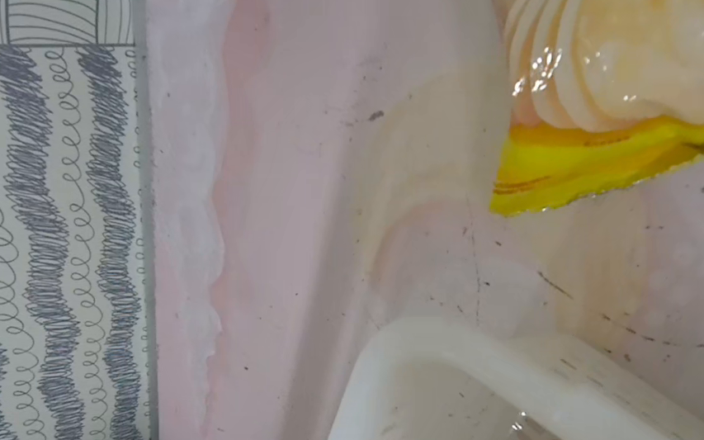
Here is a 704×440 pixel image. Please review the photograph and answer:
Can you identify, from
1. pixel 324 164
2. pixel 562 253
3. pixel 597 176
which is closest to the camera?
pixel 597 176

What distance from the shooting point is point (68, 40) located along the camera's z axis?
0.395 m

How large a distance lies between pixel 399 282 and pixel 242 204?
4.93 inches

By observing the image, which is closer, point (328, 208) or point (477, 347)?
point (477, 347)

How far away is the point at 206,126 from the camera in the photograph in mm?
374

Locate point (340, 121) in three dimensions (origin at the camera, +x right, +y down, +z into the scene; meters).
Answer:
(-0.005, -0.046, 0.304)

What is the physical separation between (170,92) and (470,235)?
232 mm

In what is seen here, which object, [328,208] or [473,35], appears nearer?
[473,35]

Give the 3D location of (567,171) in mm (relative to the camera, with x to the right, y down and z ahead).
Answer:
(73, -14, 188)

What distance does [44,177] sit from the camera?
0.408 m

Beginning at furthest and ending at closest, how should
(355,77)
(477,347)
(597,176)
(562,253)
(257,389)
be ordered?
(257,389), (355,77), (562,253), (597,176), (477,347)

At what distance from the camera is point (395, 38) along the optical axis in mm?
273

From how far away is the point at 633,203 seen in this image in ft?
0.704

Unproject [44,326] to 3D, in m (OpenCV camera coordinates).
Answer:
(-0.239, 0.080, 0.441)

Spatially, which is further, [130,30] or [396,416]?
[130,30]

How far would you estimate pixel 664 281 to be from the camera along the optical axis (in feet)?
0.692

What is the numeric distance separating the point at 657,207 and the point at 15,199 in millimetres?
392

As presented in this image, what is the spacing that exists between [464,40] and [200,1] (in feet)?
0.582

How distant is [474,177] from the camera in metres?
0.258

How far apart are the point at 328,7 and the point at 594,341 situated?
19.6 cm

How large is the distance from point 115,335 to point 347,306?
272 mm

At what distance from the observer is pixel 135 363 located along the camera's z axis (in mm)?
525

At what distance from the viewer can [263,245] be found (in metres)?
0.364
